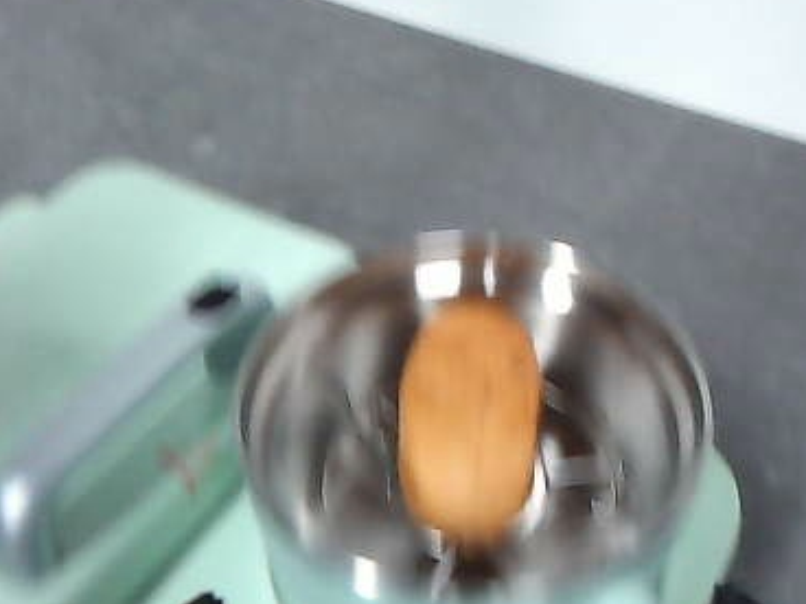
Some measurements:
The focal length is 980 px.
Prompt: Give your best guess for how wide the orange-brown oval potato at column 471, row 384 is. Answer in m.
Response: around 0.046 metres

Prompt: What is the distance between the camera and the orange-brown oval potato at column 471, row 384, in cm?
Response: around 33.1 centimetres

